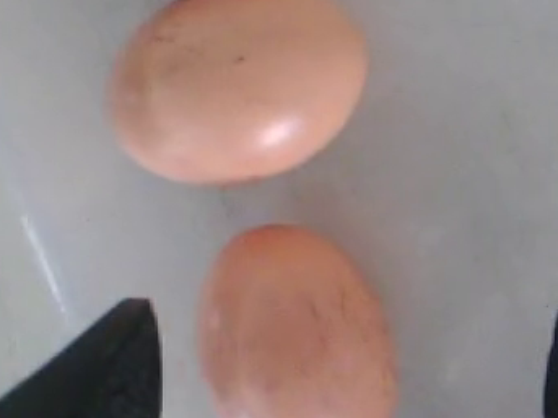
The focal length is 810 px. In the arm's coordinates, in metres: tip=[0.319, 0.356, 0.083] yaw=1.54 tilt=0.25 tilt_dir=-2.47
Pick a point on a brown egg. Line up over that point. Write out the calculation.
Brown egg: pixel (295, 340)
Spot straight below the gripper: (403, 228)
Error right in the picture: about -0.018 m
Error up in the picture: about -0.014 m
Picture right, in the arm's axes = (cos(yaw), sin(yaw)) = (cos(1.54), sin(1.54)) = (0.031, 1.000)
Picture up, in the arm's axes = (-sin(yaw), cos(yaw)) = (-1.000, 0.031)
Move = error right * picture right + error up * picture up = -0.018 * (0.031, 1.000) + (-0.014) * (-1.000, 0.031) = (0.013, -0.018) m
New position = tip + move = (0.319, 0.356) + (0.013, -0.018) = (0.332, 0.338) m
Length of the move = sqrt(0.013^2 + (-0.018)^2) = 0.022 m
Lined up before the move (within 0.02 m)? 0.022 >= 0.02, so no
